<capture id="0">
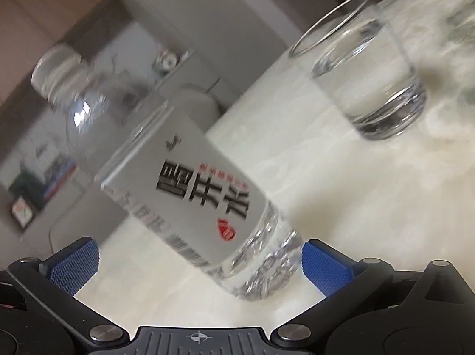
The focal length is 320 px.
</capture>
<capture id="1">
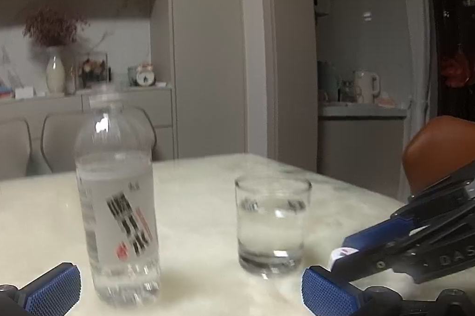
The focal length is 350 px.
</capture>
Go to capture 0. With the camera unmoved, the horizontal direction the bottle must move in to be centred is right.
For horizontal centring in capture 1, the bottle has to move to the right.
